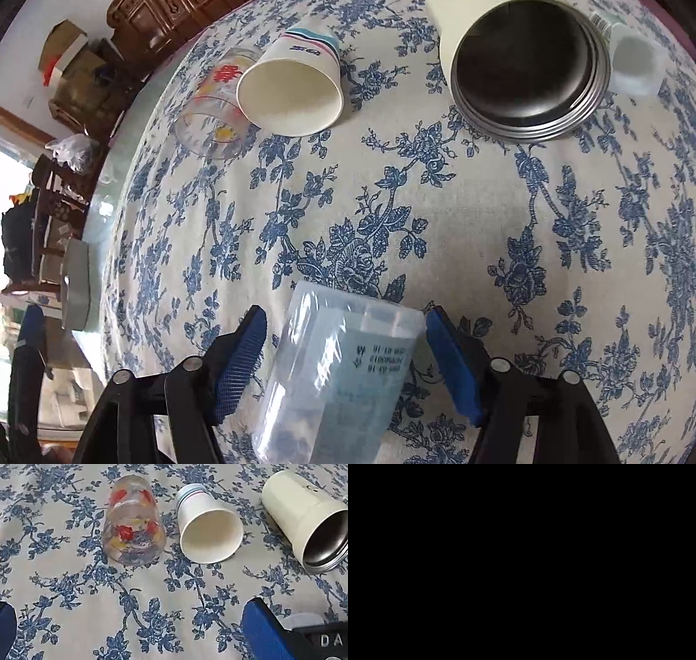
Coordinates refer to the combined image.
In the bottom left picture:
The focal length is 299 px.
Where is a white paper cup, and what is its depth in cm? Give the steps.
Position in the image: (208, 523)
Opposite edges: (177, 526), (241, 520)
Size in the image = √((241 - 177)² + (526 - 520)²) = 64 px
Actual size ≈ 6.9 cm
Depth = focal length · actual size / size in the image = 299 · 6.9 / 64 = 32.2 cm
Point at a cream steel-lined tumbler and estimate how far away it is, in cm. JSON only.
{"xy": [311, 521], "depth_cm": 28.2}
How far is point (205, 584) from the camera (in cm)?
30.0
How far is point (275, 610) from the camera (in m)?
0.27
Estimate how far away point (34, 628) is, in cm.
25.0
